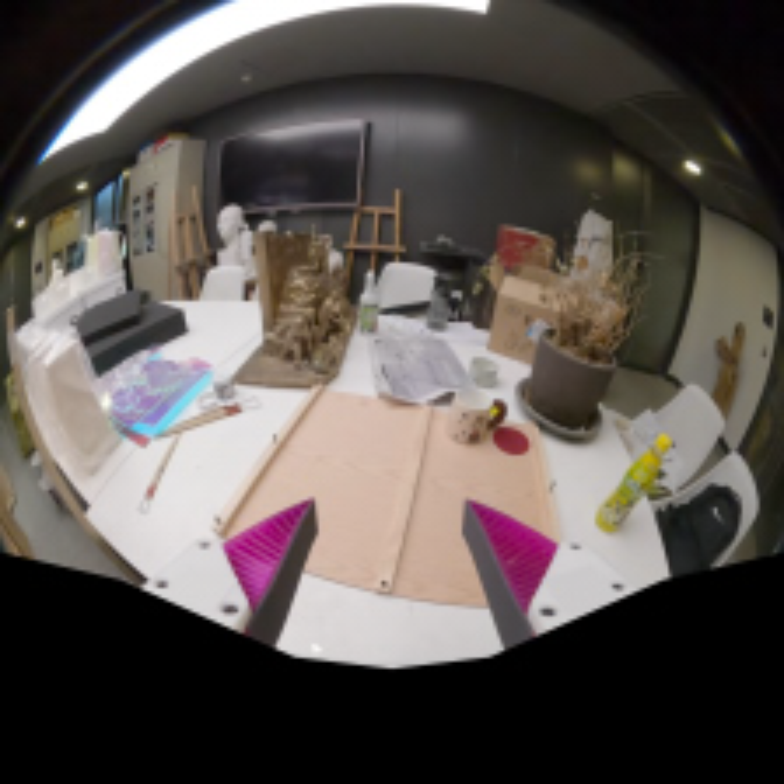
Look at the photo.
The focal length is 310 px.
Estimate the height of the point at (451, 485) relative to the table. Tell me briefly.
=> Relative to the table, the height of the point at (451, 485) is 0.000 m.
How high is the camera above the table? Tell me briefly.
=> The camera is 0.443 m above the table.
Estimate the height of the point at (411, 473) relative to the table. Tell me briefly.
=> Relative to the table, the height of the point at (411, 473) is 0.018 m.
